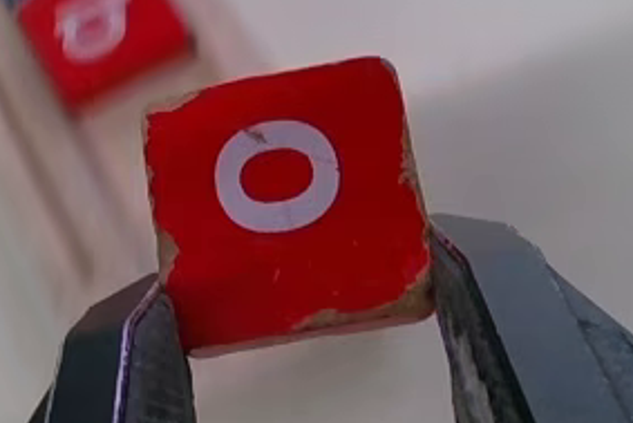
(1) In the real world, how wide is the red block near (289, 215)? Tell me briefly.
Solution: That'd be about 30 millimeters.
